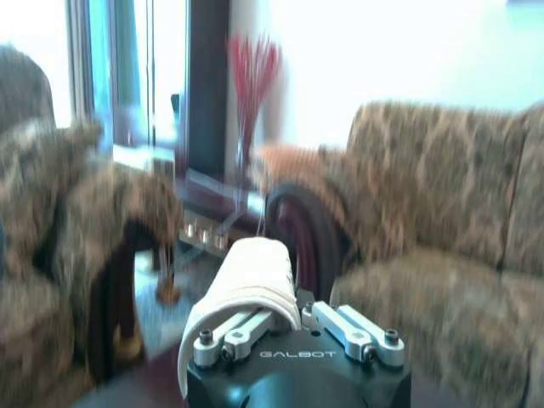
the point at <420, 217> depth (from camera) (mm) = 1333
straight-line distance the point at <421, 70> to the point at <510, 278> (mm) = 953
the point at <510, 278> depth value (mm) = 1115
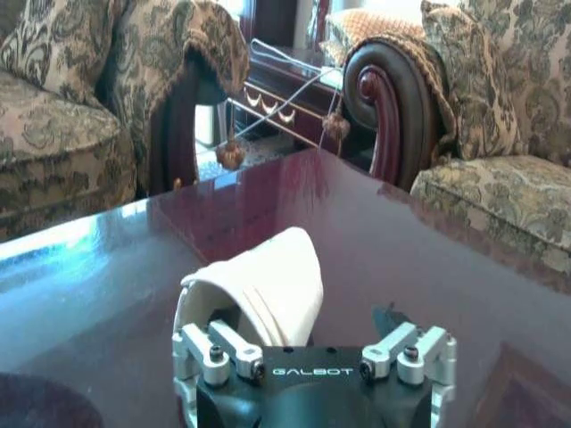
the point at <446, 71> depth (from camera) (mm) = 918
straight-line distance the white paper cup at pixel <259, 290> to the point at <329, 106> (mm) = 1051
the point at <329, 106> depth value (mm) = 1137
